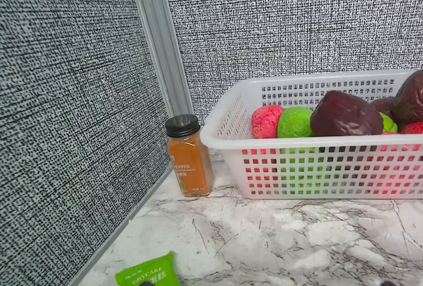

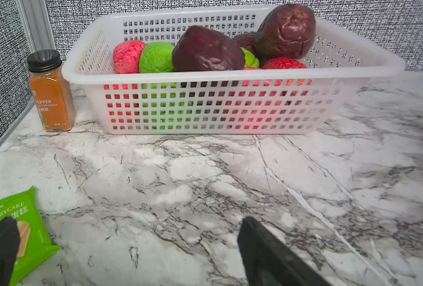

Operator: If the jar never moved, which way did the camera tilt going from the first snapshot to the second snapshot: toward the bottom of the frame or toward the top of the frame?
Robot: toward the bottom of the frame
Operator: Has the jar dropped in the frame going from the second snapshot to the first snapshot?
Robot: yes
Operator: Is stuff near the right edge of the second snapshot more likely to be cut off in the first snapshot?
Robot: yes
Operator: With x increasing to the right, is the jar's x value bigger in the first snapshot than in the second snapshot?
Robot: yes
